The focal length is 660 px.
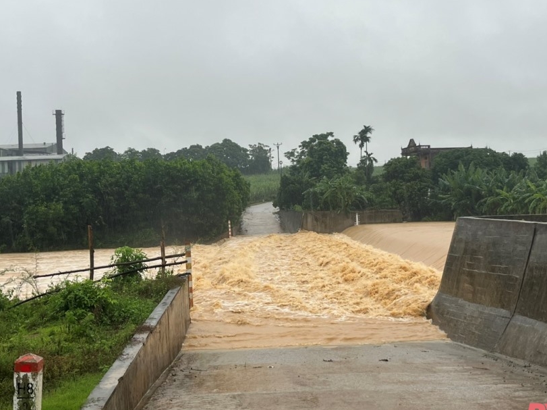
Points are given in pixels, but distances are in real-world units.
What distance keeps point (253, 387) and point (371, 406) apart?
1644 mm

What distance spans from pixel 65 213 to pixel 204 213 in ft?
32.9

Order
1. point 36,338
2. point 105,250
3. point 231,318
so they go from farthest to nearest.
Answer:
1. point 105,250
2. point 231,318
3. point 36,338

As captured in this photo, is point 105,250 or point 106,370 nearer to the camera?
point 106,370

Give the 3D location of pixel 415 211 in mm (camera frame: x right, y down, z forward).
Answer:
(9897, 474, 46164)

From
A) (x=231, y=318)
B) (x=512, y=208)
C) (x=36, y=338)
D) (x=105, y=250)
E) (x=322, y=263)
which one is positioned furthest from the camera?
(x=105, y=250)

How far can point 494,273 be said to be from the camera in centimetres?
1027

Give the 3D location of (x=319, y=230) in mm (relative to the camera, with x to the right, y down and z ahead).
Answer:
(3004, 1683, 43185)

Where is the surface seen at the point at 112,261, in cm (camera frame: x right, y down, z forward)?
(-404, 140, 1641)

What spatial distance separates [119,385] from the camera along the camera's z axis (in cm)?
610

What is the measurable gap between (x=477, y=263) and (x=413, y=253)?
1327cm

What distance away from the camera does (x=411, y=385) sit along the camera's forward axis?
7360 mm

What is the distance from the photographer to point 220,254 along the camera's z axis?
3317 cm

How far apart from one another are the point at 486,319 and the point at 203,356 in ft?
14.3

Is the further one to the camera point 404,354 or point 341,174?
point 341,174

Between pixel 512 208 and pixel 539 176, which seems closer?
pixel 512 208

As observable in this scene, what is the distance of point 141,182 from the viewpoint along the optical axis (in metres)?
49.4

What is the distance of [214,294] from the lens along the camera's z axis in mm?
18589

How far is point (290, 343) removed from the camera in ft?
37.2

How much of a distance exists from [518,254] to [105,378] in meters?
6.34

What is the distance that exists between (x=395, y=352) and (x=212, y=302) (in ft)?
26.5

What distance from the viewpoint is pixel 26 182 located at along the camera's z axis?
1891 inches

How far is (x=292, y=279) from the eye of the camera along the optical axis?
22.0 m
